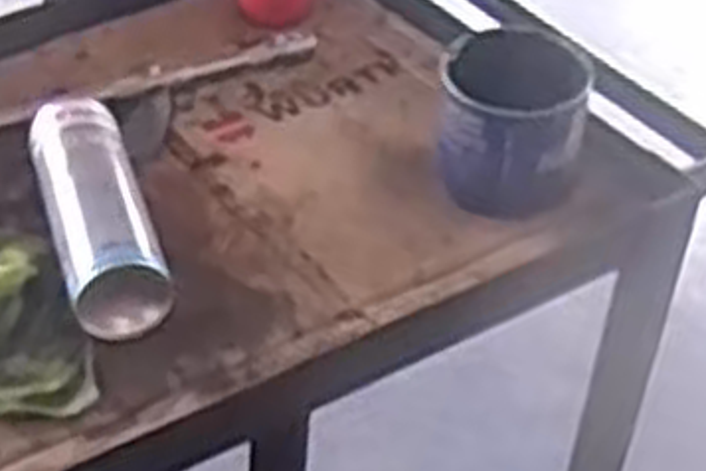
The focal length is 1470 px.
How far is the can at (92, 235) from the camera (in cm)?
101.7
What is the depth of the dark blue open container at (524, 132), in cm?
104.4
